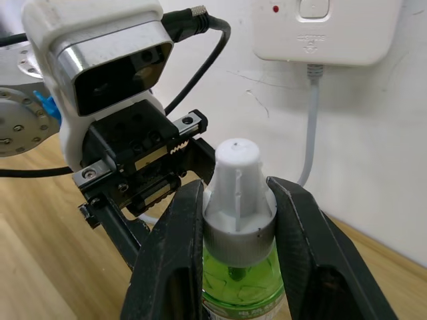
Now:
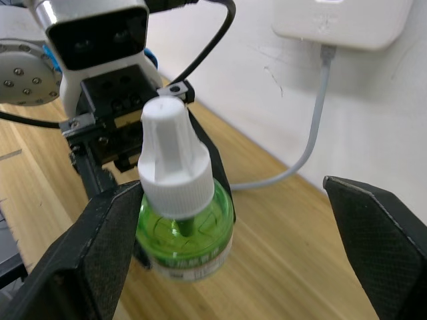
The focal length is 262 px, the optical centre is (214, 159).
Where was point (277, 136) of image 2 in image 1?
[268, 158]
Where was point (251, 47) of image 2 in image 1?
[230, 71]
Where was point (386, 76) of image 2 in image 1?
[377, 89]
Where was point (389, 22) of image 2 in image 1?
[380, 37]
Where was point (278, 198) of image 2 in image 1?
hidden
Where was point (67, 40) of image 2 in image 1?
moved
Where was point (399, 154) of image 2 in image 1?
[399, 165]
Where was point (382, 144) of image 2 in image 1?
[380, 157]
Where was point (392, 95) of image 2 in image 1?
[386, 108]
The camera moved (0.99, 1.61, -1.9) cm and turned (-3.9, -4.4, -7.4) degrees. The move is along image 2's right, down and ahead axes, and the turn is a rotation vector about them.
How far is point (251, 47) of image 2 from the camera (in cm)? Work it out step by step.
Same point in image 1: (230, 71)
Lens distortion: small
With the camera's turn undone = (230, 71) rotated by (3.9, 4.4, 7.4) degrees = (264, 54)
Shift in x = 264 - 251 = 13 px
Pixels from centre = 264 - 214 = 50 px
Depth = (focal length · move right - pixels from centre · move ahead) / shift = (262 · 0.99 - 50 · (-1.9)) / 13 = (259.38 - (-95)) / 13 = 354.38 / 13 = 27.3 cm
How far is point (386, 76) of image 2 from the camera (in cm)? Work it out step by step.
Same point in image 1: (377, 89)
Lens distortion: small
With the camera's turn undone = (377, 89) rotated by (3.9, 4.4, 7.4) degrees = (419, 90)
Shift in x = 419 - 386 = 33 px
Pixels from centre = 419 - 214 = 205 px
Depth = (focal length · move right - pixels from centre · move ahead) / shift = (262 · 0.99 - 205 · (-1.9)) / 33 = (259.38 - (-389.5)) / 33 = 648.88 / 33 = 19.7 cm
